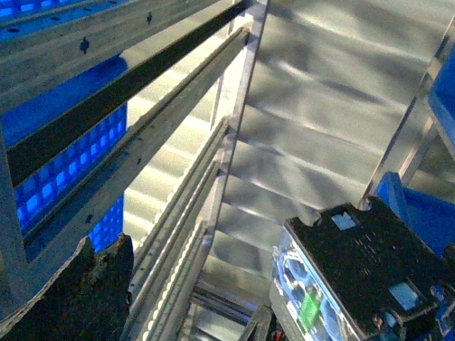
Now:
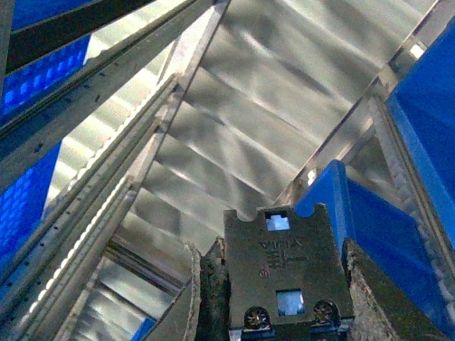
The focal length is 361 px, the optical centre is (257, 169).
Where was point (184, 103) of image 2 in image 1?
[238, 142]
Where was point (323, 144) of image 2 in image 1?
[385, 153]
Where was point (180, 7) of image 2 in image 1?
[211, 57]
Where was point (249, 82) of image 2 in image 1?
[297, 109]
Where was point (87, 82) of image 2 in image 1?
[126, 150]
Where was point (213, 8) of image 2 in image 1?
[245, 48]
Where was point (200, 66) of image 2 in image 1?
[246, 104]
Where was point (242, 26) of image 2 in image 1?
[278, 57]
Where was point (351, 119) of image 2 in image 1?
[409, 122]
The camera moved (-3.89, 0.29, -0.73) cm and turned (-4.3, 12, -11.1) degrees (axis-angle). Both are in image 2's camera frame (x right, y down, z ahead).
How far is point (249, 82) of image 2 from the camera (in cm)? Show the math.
In image 1: (297, 109)
Lens distortion: small
Corrected for the turn = (297, 109) rotated by (4.3, -12, 11.1) degrees = (235, 83)
Shift in x = 235 - 249 = -14 px
Pixels from centre = 235 - 257 = -22 px
Depth = (focal length * move right - pixels from centre * move ahead) / shift = (361 * (-3.89) - (-22) * (-0.73)) / (-14) = (-1404.29 - 16.06) / (-14) = -1420.35 / (-14) = 101.5 cm
